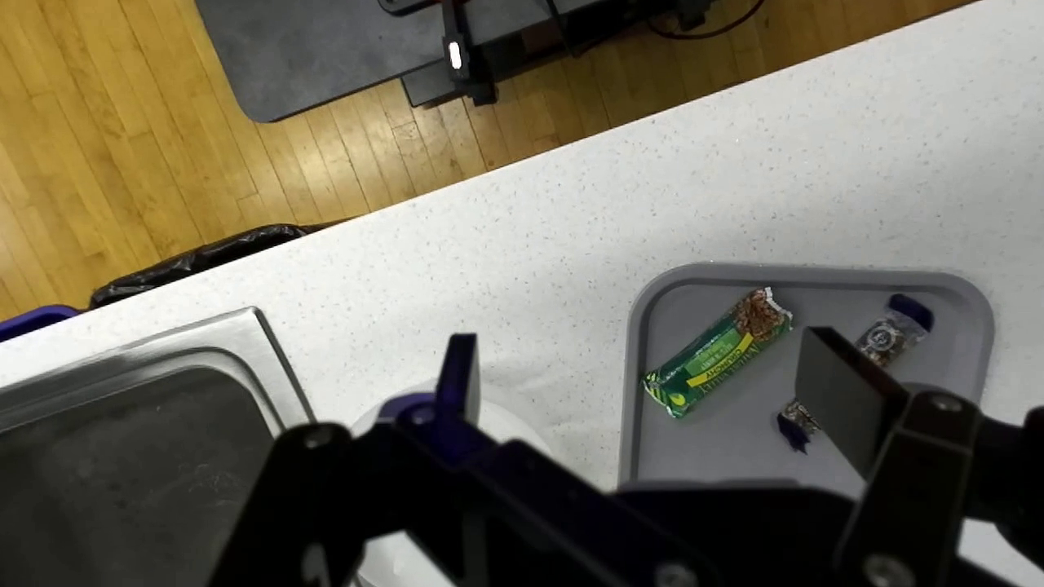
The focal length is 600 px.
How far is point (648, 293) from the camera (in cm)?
50.3
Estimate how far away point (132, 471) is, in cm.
71.2
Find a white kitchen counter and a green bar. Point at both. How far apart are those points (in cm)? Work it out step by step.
White kitchen counter: at (530, 244), depth ≈ 51.7 cm
Green bar: at (718, 353), depth ≈ 50.1 cm
Difference in the image plane ≈ 18.3 cm
Depth difference = 51.7 - 50.1 = 1.6 cm
Straight-line distance = sqrt(difference in the image plane^2 + depth difference^2) = sqrt(18.3^2 + 1.6^2) = 18.4 cm
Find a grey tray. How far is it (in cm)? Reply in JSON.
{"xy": [701, 449], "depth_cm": 55.2}
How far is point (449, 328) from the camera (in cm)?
53.9
